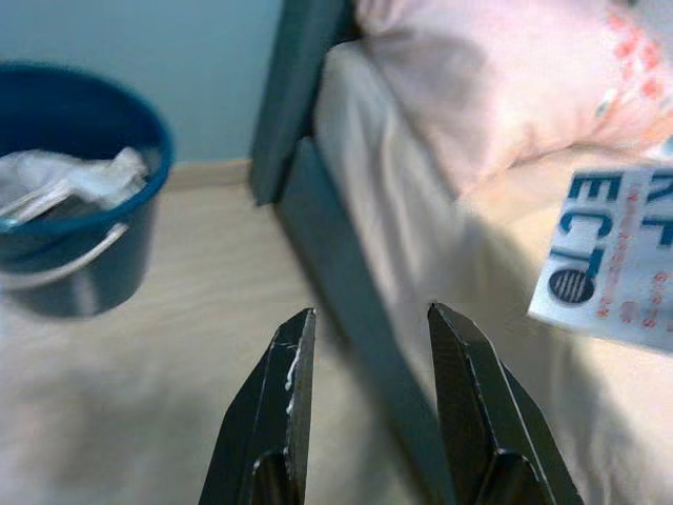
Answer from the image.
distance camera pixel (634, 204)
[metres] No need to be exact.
0.33 metres
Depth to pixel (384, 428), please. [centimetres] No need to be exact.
81 centimetres
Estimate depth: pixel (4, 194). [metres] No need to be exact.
0.63 metres
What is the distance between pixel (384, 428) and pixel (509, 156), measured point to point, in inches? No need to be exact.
22 inches
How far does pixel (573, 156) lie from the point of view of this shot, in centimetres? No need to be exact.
60 centimetres
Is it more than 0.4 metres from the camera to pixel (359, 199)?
yep
